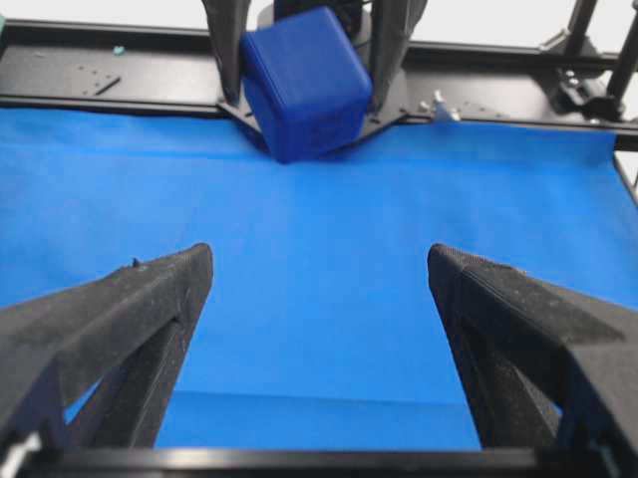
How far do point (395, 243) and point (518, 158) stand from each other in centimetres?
17.3

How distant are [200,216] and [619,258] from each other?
1.161 feet

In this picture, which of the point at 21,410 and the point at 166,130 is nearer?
the point at 21,410

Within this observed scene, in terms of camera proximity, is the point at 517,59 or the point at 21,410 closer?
the point at 21,410

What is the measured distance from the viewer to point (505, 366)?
5.22 inches

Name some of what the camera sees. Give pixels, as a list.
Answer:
- block [304,80]

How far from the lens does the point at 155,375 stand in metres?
0.13

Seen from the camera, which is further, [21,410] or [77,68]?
[77,68]

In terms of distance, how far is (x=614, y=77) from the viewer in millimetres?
687

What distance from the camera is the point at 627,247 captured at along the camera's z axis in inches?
21.19

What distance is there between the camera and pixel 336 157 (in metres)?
0.60

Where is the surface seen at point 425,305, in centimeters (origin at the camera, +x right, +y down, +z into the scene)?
(9.0, 5.4, 48.9)

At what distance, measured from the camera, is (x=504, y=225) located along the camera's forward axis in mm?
551

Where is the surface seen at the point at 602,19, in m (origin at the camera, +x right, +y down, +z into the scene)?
(0.379, -0.278, 0.810)

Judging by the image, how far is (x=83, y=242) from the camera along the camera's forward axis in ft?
1.69

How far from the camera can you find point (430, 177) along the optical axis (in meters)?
0.59
